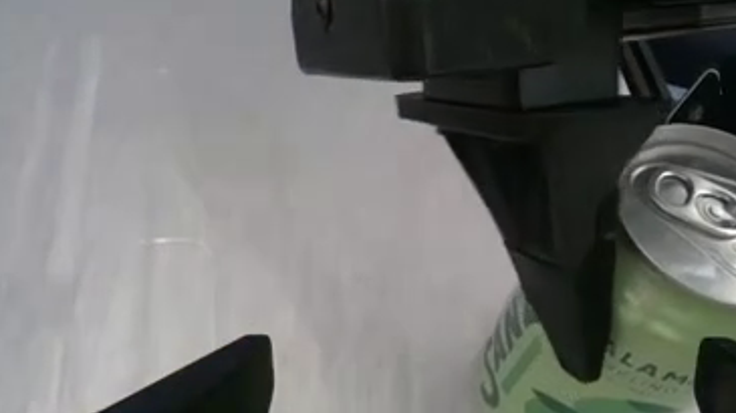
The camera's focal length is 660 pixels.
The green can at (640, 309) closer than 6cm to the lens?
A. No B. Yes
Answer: A. No
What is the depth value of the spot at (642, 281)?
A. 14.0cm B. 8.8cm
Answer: A. 14.0cm
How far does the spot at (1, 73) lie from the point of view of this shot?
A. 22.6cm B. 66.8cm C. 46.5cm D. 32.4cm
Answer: D. 32.4cm
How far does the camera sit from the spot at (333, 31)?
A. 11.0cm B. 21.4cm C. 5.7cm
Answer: A. 11.0cm
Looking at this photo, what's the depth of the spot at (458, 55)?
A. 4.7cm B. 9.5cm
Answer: B. 9.5cm
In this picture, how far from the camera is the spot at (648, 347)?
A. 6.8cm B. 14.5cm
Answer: B. 14.5cm
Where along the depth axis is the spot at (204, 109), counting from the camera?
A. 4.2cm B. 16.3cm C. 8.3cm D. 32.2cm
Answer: D. 32.2cm
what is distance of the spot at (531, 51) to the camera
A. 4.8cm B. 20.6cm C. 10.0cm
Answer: C. 10.0cm
